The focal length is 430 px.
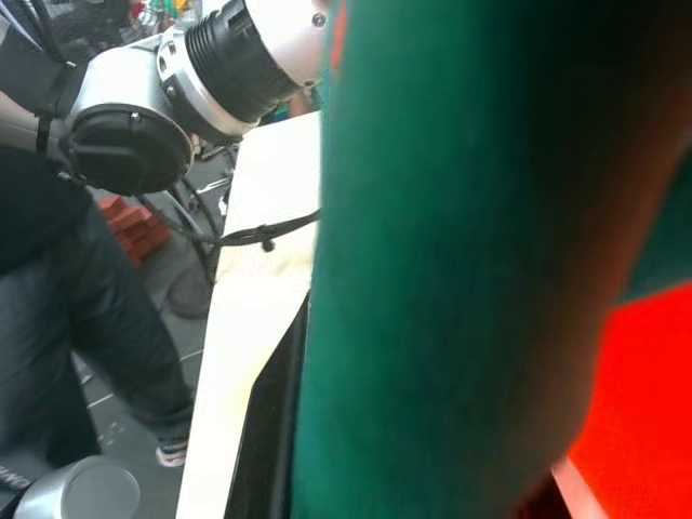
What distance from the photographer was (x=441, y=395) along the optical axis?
62mm

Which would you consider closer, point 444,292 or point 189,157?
point 444,292

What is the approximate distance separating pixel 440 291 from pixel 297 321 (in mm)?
34

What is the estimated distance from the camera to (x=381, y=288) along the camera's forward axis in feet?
0.204

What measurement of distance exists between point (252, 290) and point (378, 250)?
27.3 centimetres

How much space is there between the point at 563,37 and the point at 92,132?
0.230 metres

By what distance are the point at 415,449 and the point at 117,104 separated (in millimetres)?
219

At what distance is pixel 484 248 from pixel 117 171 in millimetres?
225

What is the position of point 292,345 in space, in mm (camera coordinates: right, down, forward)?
(-9, 16, 80)

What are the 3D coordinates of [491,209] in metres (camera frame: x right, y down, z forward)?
(0.022, -0.007, 0.061)

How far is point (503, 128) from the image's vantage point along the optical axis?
0.185ft

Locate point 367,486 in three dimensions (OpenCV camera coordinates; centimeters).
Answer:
(0.4, 3.4, 6.4)

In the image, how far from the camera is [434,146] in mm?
57

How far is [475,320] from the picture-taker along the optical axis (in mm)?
65

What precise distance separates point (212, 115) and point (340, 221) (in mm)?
186

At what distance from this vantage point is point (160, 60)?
0.714ft

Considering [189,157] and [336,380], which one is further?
[189,157]

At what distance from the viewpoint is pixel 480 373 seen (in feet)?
0.205

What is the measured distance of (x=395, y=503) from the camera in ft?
0.213

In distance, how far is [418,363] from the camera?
0.200ft
